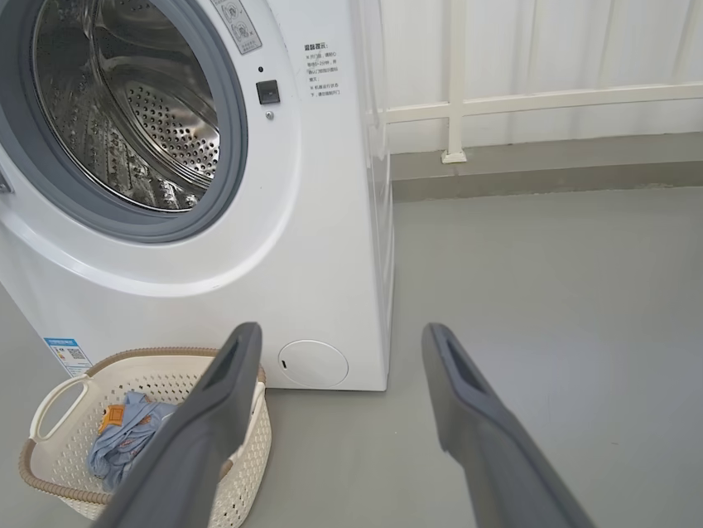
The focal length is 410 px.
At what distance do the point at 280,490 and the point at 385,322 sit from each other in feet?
0.819

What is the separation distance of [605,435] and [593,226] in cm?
57.0

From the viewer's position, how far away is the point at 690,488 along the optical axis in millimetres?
442

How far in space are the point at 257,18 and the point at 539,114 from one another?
1031 mm

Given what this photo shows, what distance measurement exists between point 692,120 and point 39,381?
1.663 meters

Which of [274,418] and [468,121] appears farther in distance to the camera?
[468,121]

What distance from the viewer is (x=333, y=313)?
508 millimetres

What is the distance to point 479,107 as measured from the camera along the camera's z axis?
109.4 centimetres

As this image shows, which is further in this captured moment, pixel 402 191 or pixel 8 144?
pixel 402 191

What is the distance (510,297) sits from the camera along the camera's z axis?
760 mm

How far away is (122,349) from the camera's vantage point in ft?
1.972

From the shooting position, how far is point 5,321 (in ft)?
2.996

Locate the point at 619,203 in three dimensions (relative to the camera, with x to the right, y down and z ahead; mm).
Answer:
(650, -146, 1018)

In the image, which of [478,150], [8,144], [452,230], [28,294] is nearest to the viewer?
[8,144]

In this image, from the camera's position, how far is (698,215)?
92.5 centimetres

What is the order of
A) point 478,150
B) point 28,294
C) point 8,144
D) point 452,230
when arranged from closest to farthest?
1. point 8,144
2. point 28,294
3. point 452,230
4. point 478,150

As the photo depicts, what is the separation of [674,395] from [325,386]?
0.463 m

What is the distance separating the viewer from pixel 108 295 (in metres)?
0.540

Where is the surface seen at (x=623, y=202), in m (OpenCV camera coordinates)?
(0.658, -0.147, 1.015)

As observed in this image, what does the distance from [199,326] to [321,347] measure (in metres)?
0.172

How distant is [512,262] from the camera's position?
0.857 metres

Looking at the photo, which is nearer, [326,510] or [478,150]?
[326,510]

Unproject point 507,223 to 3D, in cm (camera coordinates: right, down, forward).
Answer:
(37.4, -9.6, 100.1)
